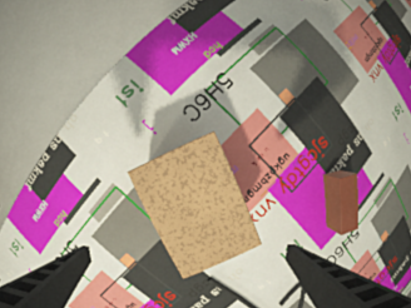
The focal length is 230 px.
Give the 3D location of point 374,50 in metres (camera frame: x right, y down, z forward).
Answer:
(0.236, -0.153, 0.245)

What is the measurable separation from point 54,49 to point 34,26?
0.807 feet

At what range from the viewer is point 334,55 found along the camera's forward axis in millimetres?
239

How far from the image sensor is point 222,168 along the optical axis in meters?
0.149

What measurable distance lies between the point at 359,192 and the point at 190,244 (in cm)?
23.1

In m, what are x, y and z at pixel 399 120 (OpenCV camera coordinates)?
(0.278, -0.057, 0.250)

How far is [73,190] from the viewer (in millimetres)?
220

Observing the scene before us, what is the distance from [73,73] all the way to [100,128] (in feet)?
2.867

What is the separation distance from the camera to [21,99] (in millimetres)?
849

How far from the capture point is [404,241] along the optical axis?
0.847 feet

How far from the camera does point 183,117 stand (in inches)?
8.95

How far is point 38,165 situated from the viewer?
0.706 ft

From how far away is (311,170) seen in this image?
239 millimetres

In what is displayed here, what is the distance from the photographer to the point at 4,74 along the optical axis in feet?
2.735

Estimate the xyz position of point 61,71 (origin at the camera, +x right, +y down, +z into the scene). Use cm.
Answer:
(-64.6, -39.4, 86.5)
